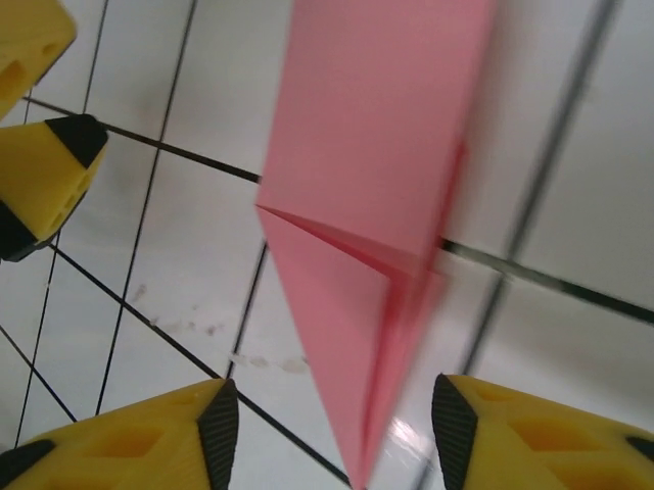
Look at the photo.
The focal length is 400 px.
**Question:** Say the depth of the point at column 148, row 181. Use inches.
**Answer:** 9.5

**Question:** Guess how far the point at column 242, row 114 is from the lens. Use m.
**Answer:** 0.198

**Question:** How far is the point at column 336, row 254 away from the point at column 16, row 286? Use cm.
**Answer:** 32.7

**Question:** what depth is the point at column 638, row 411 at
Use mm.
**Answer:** 109

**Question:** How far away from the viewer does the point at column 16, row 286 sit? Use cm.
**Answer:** 34.5

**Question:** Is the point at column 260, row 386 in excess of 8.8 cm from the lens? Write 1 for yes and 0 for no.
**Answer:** 1

